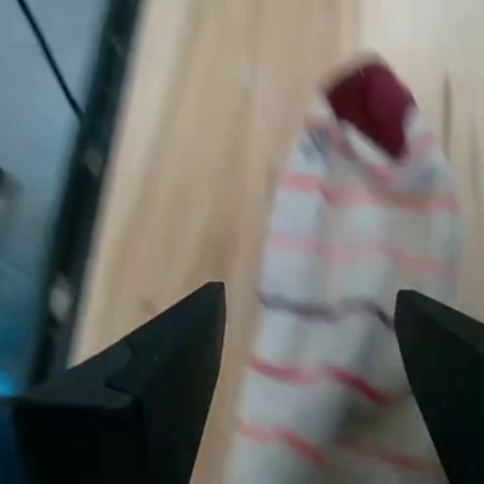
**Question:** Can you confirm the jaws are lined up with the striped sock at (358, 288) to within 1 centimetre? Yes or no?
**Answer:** no

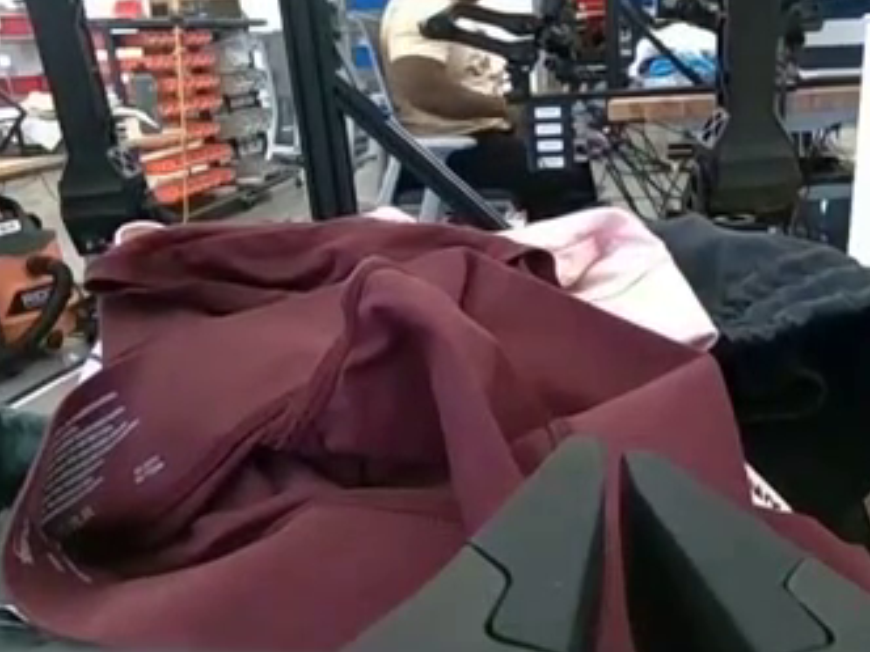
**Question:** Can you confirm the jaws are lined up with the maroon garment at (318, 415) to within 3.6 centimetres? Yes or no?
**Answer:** no

